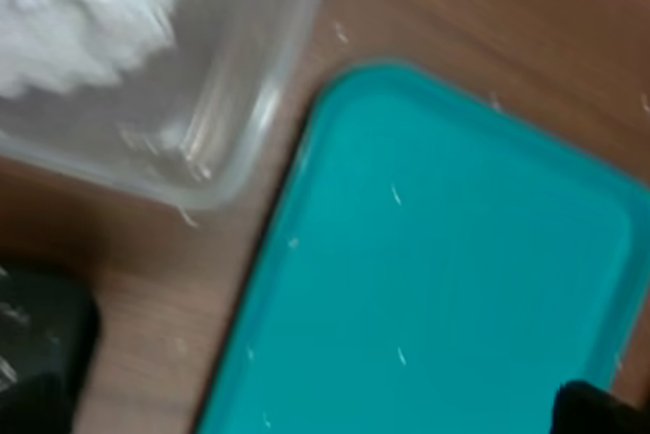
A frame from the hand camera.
Estimate depth: the white tissue.
Answer:
9.0 in
Please say if the white tissue is on the left or right of the tool.
Answer:
Left
End effector frame, image vertical: up or down toward the white tissue?
Answer:
Up
